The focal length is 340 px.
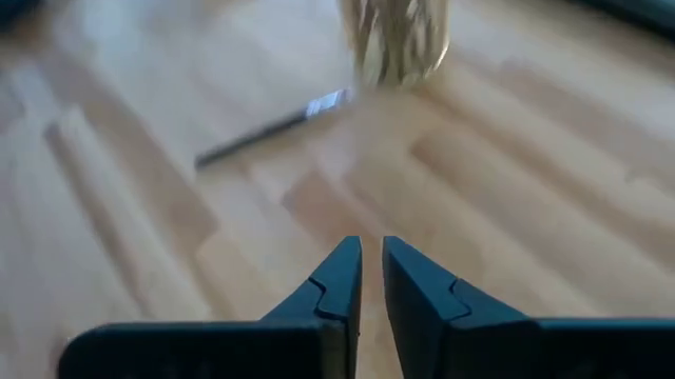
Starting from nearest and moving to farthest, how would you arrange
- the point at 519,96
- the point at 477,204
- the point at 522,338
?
the point at 522,338, the point at 477,204, the point at 519,96

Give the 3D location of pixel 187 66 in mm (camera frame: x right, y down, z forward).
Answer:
(-153, -123, 335)

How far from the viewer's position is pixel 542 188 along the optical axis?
0.735 feet

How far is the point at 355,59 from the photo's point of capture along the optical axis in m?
0.28

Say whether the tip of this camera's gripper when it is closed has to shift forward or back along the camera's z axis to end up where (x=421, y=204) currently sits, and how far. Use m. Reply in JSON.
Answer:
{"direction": "forward", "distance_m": 0.128}

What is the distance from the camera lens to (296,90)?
296mm

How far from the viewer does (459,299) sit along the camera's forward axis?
66 millimetres

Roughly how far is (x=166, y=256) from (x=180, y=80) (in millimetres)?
173

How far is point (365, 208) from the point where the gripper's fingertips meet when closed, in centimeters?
13.5

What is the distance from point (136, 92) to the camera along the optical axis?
336 millimetres

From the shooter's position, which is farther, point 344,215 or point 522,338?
point 344,215

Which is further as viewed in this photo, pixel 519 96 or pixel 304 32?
pixel 304 32

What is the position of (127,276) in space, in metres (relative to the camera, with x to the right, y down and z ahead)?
(-0.166, 0.065, 0.263)

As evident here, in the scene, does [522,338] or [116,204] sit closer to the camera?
[522,338]

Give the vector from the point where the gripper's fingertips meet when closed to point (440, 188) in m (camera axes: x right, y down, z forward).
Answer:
(0.058, -0.021, 0.129)

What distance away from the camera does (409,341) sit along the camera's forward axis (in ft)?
0.26

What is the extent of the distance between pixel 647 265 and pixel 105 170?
410mm

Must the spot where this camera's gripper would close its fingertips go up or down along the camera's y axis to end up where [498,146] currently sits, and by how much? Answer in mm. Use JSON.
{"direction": "up", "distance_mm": 50}

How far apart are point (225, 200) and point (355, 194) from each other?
0.10 metres

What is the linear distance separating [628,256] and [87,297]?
374 mm

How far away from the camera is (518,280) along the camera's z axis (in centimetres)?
20.7

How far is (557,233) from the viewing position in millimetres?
212

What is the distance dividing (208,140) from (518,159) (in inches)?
9.67

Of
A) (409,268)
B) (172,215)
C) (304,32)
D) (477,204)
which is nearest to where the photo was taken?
(409,268)

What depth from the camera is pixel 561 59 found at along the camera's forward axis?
256 mm

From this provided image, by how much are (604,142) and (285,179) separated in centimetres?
22.4

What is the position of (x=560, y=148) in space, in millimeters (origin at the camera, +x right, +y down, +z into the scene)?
(148, -29, 231)
